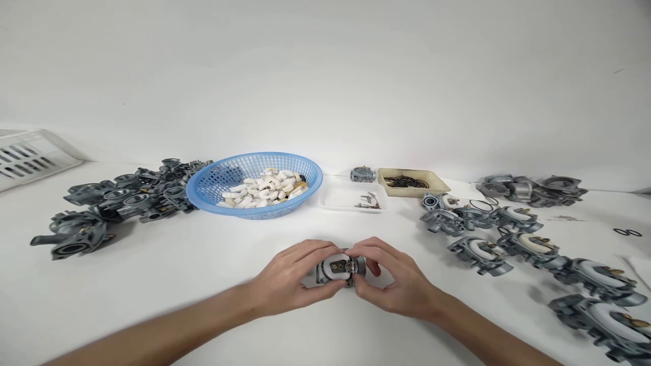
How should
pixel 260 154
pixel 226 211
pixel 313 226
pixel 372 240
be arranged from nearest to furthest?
pixel 372 240 < pixel 226 211 < pixel 313 226 < pixel 260 154

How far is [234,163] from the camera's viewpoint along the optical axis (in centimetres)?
43.3

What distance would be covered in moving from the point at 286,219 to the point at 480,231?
0.46 metres

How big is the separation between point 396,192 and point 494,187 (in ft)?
1.14

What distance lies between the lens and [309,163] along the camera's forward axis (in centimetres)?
41.9

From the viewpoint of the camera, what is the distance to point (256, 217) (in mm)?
327

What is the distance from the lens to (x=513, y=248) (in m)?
0.31

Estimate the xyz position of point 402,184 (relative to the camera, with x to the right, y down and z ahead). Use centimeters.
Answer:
(24.4, 1.0, 49.6)

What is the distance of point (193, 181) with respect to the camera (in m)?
0.32

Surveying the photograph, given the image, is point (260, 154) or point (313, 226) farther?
point (260, 154)

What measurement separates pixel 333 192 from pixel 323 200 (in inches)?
1.92

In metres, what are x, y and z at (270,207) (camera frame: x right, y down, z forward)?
(-0.098, 0.060, 0.284)

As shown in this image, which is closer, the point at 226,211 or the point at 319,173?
the point at 226,211

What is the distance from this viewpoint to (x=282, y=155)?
0.47 meters

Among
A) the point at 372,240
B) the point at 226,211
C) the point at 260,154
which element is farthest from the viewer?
the point at 260,154

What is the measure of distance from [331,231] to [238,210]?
0.19 m

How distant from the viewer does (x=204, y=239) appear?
313mm

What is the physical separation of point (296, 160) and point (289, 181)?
0.08 meters

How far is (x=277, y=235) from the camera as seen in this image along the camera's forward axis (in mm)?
328

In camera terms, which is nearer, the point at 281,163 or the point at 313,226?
the point at 313,226

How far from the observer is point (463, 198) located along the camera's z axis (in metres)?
0.48

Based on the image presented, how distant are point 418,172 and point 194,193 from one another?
59.3cm

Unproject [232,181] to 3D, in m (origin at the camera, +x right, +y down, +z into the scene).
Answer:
(-0.257, -0.002, 0.441)
